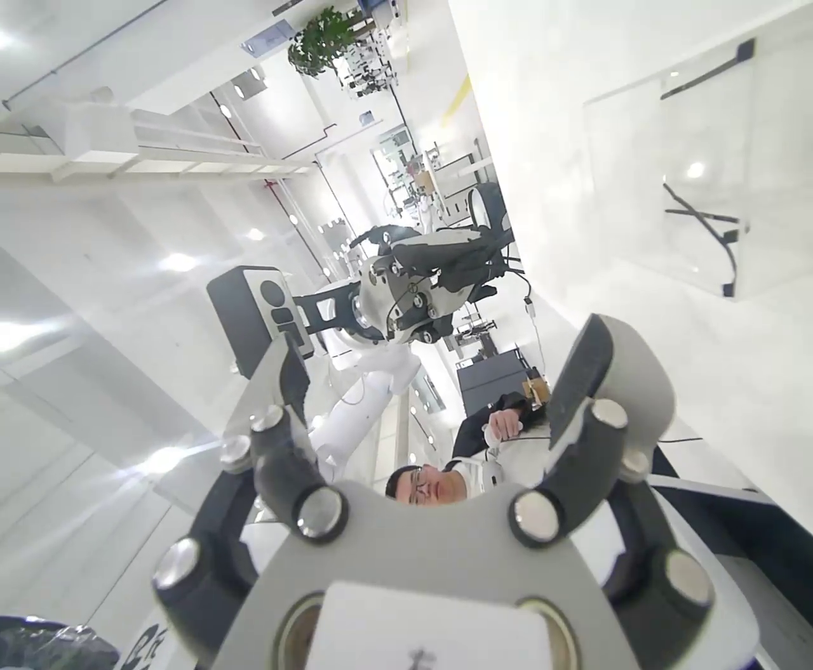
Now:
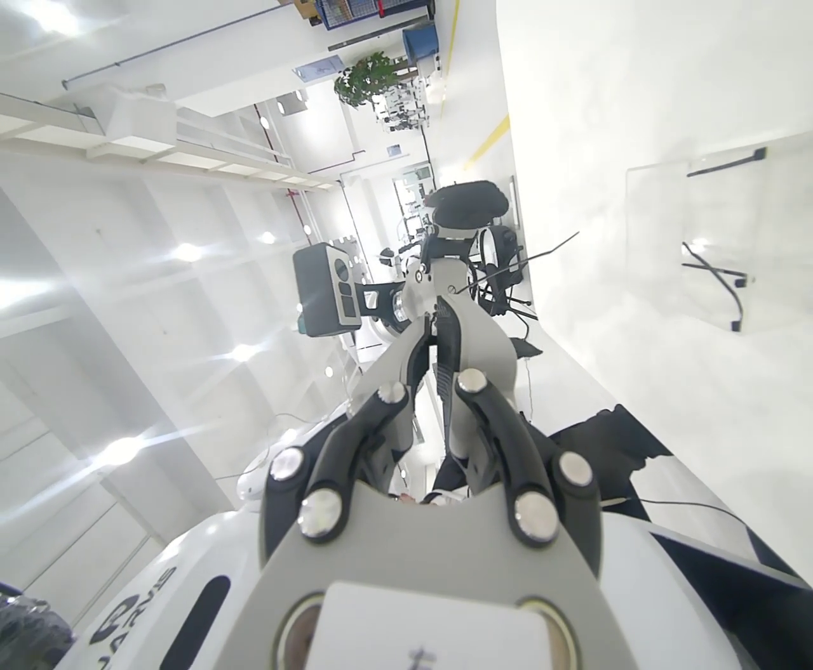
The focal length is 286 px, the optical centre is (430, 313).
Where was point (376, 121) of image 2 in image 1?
[341, 88]
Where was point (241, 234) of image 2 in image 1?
[228, 235]
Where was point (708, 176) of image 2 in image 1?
[685, 94]
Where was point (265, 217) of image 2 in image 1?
[248, 213]
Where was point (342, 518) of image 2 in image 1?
on the gripper
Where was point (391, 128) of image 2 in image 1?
[358, 93]
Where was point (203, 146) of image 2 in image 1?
[168, 149]
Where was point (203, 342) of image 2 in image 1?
[216, 349]
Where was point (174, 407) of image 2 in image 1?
[203, 413]
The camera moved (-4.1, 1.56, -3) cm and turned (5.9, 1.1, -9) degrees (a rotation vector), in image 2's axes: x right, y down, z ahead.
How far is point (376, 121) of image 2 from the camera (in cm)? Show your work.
Match in image 1: (341, 88)
Lens distortion: small
Corrected for the turn = (341, 88) rotated by (-5.9, -1.1, 9) degrees = (373, 121)
Parallax in x = 373 − 376 = -3 px, too small to triangulate
Depth by eye ≈ 605.9 cm
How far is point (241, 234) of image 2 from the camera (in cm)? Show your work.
Match in image 1: (228, 235)
Lens distortion: small
Corrected for the turn = (228, 235) rotated by (-5.9, -1.1, 9) degrees = (238, 235)
Parallax in x = 238 − 241 = -3 px, too small to triangulate
Depth by eye ≈ 499.6 cm
